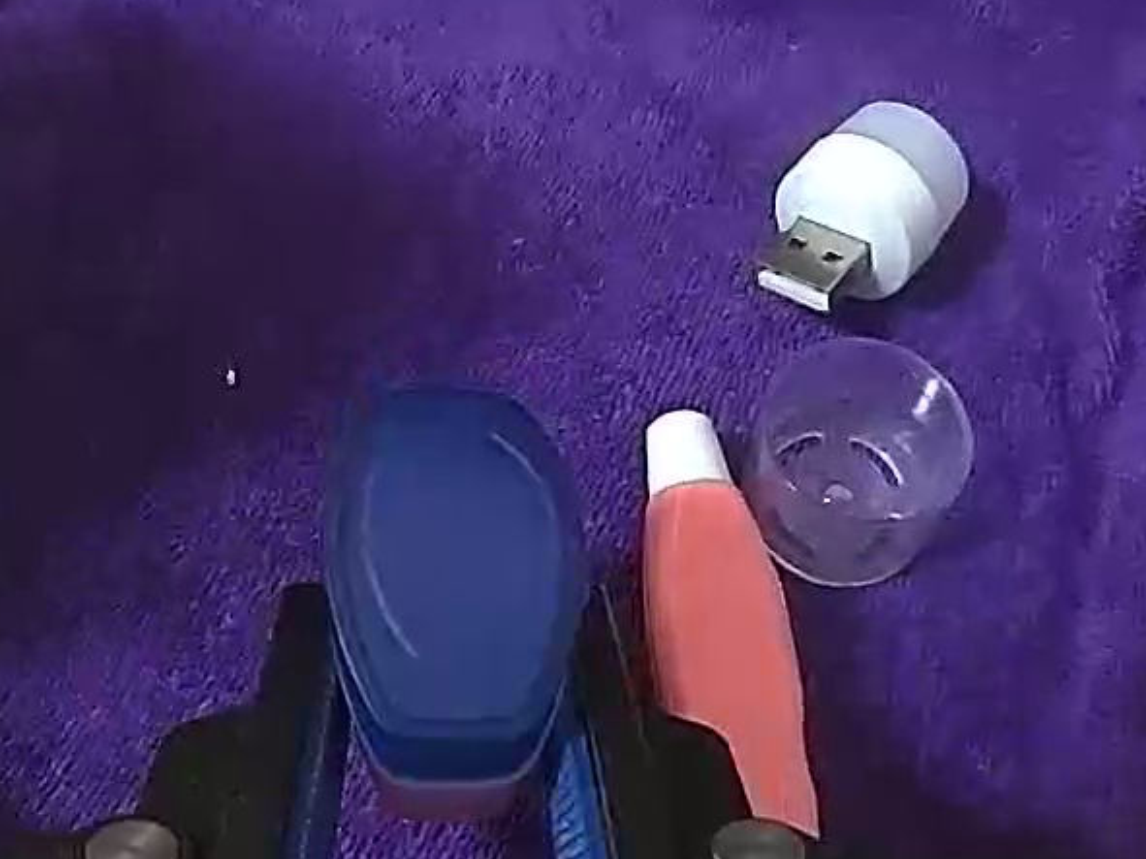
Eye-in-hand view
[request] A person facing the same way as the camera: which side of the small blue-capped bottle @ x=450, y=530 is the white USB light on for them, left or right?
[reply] right
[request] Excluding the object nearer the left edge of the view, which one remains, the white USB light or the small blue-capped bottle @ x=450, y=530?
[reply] the white USB light
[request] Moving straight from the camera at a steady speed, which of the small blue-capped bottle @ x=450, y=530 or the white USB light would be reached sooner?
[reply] the small blue-capped bottle
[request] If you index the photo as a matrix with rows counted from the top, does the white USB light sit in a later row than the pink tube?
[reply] no
